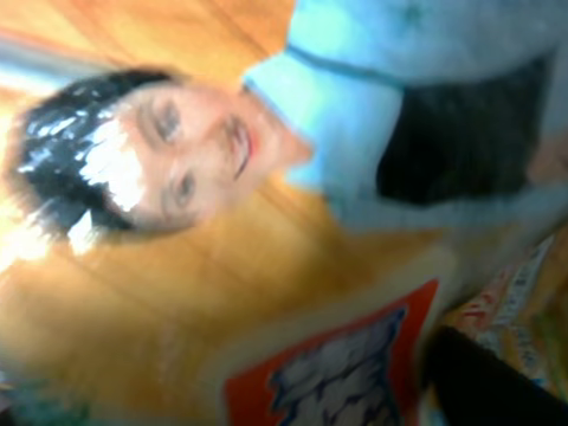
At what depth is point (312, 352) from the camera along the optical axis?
0.192ft

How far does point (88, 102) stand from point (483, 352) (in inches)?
3.10

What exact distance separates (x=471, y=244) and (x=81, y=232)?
0.186 feet

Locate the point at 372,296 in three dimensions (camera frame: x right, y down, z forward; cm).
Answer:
(1.3, 1.3, 5.8)

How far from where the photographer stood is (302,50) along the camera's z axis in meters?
0.047

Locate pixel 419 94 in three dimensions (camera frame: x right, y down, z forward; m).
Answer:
(0.018, -0.016, 0.050)

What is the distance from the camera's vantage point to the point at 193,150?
4.5 centimetres

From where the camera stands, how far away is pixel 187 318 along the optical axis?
49mm

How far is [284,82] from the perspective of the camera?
0.047m

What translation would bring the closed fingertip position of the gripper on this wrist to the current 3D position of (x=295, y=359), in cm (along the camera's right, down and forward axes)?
(0.0, -1.2, -3.8)

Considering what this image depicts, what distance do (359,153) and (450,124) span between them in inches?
0.56

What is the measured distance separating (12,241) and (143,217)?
0.60 inches

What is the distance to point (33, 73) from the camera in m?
0.043

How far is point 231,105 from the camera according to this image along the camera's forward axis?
0.149 feet

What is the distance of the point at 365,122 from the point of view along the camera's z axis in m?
0.049

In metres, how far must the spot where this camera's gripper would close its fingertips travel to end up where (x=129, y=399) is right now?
0.048

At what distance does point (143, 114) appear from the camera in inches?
1.72

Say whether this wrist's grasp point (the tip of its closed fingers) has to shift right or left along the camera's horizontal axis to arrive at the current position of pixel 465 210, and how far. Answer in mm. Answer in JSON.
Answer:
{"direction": "right", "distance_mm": 26}

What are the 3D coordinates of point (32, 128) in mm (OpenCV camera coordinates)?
(-28, -9, 43)
